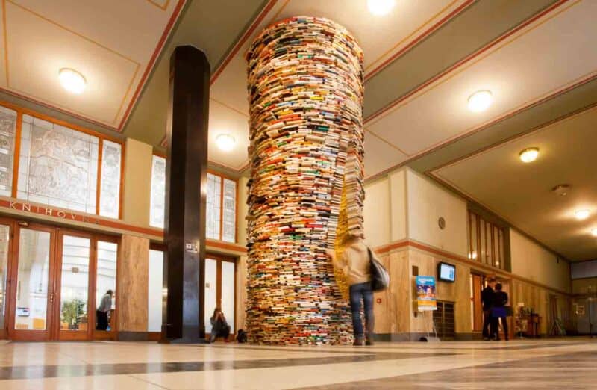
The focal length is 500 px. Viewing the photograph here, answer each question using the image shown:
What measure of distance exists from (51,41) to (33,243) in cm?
401

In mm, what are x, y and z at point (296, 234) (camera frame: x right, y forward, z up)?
(-24, 6379, -496)

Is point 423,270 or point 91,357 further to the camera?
point 423,270

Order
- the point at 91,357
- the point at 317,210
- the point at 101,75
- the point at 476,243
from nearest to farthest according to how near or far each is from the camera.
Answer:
the point at 91,357 → the point at 317,210 → the point at 101,75 → the point at 476,243

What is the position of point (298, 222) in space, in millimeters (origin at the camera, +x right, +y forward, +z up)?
(5, 6391, -346)

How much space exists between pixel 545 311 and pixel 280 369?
925 inches

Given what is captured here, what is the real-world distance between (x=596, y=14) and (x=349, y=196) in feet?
16.5

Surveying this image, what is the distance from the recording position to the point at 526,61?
908 cm

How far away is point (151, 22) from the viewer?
7.89m

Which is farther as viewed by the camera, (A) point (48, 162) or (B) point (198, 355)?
(A) point (48, 162)

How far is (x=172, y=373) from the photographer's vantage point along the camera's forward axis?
168 centimetres

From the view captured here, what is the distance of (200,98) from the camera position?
26.5 ft

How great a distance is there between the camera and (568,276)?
89.8ft

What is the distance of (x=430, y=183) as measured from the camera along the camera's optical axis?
46.7 ft

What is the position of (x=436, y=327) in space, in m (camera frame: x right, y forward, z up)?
(3.64, 13.32, -3.50)

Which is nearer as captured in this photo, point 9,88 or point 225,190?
point 9,88

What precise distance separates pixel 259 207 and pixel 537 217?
48.1 ft

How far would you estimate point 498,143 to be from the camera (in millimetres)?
12242

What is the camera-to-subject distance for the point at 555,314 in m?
24.6

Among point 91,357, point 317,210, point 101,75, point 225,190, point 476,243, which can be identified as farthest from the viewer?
point 476,243

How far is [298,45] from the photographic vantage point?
7227 mm

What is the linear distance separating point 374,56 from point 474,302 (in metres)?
10.3

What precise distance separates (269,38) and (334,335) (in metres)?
4.40
